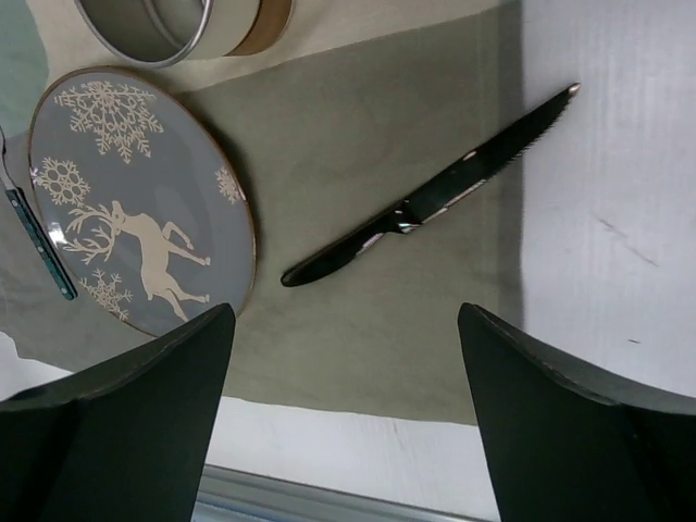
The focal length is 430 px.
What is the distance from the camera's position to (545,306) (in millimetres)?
255

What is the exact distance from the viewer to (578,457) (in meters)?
0.07

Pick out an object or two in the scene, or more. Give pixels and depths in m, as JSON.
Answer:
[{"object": "knife", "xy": [435, 196], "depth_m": 0.244}]

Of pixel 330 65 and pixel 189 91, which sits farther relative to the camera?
pixel 189 91

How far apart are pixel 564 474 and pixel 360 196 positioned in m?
0.20

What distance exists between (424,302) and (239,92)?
0.17 meters

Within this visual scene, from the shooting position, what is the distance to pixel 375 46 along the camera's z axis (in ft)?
0.73

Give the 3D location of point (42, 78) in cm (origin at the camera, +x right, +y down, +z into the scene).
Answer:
(-23.1, -14.2, 31.7)

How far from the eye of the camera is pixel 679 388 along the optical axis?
24.6cm

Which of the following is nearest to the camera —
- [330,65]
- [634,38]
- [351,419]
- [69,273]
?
[634,38]

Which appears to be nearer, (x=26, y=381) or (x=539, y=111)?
(x=539, y=111)

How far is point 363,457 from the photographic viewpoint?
0.37 m

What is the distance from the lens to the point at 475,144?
0.740ft

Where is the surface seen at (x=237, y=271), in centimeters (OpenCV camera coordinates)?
(-8.1, 0.3, 31.0)

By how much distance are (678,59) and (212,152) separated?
9.82 inches

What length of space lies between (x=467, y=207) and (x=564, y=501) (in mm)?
182

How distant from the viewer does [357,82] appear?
233 mm

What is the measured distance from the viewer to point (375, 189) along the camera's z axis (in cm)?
25.5
